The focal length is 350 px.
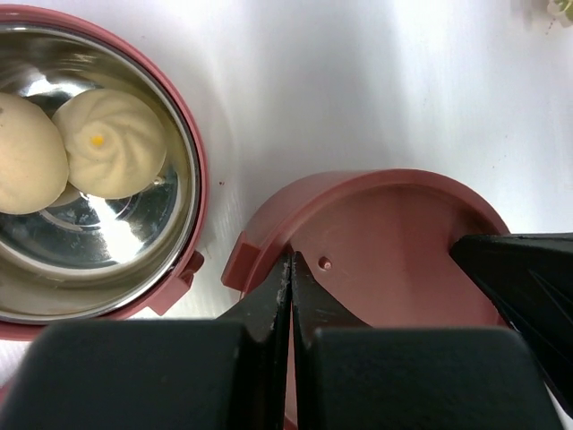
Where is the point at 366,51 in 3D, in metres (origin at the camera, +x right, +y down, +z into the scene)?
(0.052, -0.114, 0.241)

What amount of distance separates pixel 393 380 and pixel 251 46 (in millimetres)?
231

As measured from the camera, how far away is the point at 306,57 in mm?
232

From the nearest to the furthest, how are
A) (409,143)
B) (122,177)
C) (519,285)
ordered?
(519,285) → (122,177) → (409,143)

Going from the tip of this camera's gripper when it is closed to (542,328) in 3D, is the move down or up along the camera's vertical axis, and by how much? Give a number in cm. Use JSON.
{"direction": "down", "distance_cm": 2.5}

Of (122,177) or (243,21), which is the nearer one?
(122,177)

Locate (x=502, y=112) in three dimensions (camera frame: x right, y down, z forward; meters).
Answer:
(0.165, -0.081, 0.272)

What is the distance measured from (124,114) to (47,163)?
43 mm

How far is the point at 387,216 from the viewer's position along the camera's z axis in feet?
0.522

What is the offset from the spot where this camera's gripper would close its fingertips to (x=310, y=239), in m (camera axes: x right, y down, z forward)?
(0.010, -0.009, 0.003)

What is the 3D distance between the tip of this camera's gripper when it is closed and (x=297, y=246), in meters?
0.007

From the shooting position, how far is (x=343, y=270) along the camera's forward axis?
15.9cm

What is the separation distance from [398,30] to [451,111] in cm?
7.0

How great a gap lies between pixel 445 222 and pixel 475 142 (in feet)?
0.457

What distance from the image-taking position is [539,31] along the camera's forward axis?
0.270 metres

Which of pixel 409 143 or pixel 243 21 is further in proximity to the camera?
pixel 409 143

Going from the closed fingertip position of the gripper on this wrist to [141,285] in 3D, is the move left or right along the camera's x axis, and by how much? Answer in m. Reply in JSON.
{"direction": "left", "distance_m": 0.074}

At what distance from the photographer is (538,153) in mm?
285

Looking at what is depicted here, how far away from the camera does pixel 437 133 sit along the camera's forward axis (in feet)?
0.859

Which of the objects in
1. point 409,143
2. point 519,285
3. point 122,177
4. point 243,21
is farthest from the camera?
point 409,143

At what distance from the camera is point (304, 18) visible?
0.750ft

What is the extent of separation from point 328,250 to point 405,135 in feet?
0.464

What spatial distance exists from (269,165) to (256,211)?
0.032m

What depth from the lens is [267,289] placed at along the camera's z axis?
0.331 ft

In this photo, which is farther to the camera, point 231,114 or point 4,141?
point 231,114

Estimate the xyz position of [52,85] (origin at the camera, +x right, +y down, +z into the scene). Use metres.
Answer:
(-0.133, -0.072, 0.192)

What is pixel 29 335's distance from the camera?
0.523 ft
